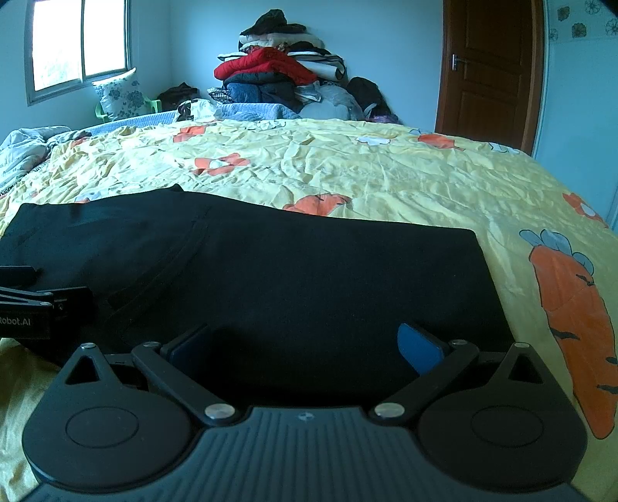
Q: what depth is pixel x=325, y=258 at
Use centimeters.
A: Roughly 19.4 cm from the viewpoint.
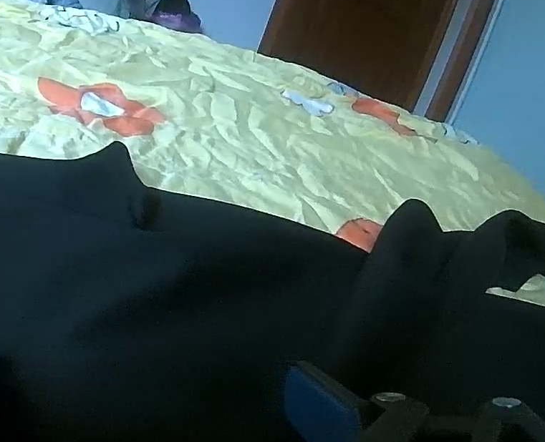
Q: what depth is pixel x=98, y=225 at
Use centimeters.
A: Roughly 18.9 cm from the viewpoint.
